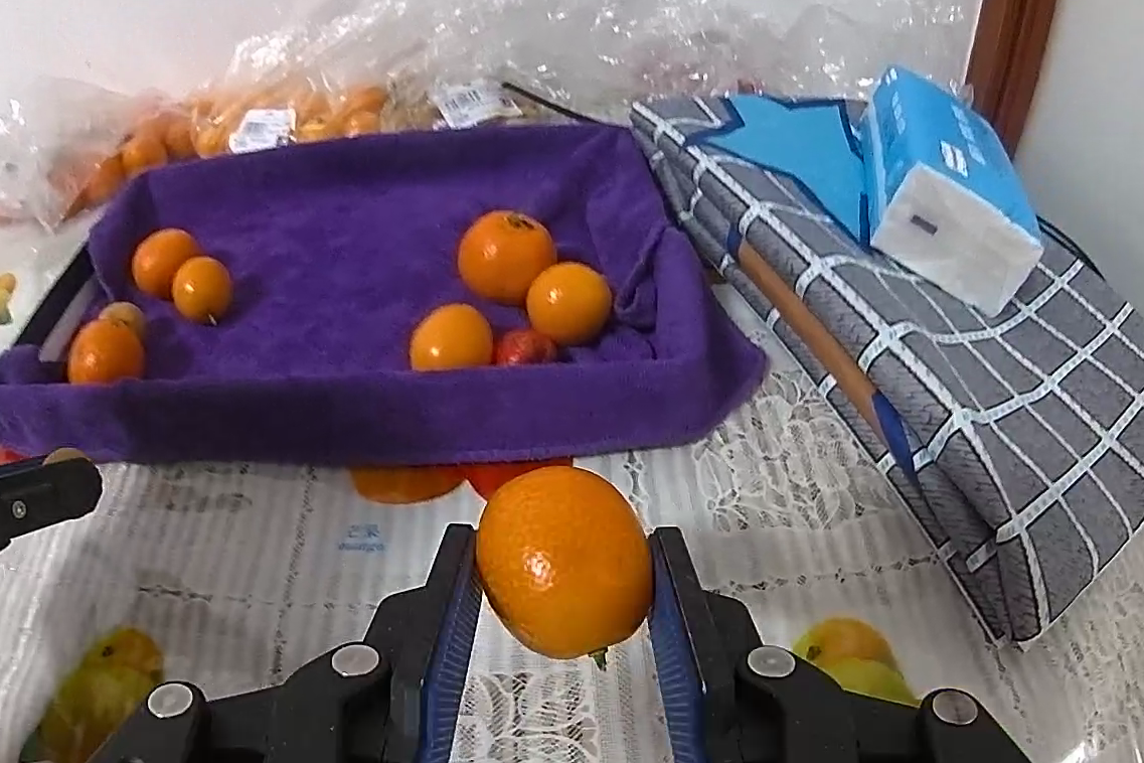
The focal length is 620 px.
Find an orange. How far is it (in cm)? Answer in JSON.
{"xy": [564, 558], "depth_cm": 10.4}
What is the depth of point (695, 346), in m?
0.216
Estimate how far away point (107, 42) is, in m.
0.392
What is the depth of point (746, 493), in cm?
21.5
